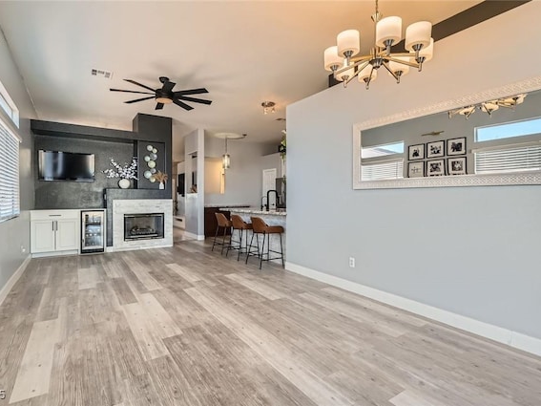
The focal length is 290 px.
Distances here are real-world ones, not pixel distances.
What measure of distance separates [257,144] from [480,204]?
26.0 ft

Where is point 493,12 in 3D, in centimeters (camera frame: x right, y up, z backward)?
(219, 187, -296)

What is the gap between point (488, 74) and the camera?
8.37 ft

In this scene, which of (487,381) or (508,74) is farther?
(508,74)

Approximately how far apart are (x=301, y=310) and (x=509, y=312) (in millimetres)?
1730

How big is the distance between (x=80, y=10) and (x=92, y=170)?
4196mm

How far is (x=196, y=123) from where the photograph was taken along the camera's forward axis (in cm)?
739

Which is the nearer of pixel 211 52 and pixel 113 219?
pixel 211 52

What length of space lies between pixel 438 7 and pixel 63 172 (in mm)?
7018

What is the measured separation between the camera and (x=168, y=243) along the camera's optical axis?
22.5ft

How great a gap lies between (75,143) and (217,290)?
17.2 ft

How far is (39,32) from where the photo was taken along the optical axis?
10.8ft

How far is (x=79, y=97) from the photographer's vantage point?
17.9ft

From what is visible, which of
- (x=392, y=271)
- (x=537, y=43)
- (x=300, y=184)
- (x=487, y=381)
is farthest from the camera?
(x=300, y=184)

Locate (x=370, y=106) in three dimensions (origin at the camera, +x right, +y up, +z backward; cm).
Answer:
(118, 114, -347)

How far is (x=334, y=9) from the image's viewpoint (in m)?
2.97

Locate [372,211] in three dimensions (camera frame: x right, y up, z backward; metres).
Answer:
(1.19, -0.10, -3.46)

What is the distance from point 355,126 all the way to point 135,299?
11.0 feet

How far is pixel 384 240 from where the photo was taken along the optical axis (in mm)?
3332

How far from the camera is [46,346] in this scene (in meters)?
2.19

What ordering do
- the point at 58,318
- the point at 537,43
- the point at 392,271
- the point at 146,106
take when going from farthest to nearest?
the point at 146,106 > the point at 392,271 > the point at 58,318 > the point at 537,43

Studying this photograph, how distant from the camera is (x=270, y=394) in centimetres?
173

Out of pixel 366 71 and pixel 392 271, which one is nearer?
pixel 366 71
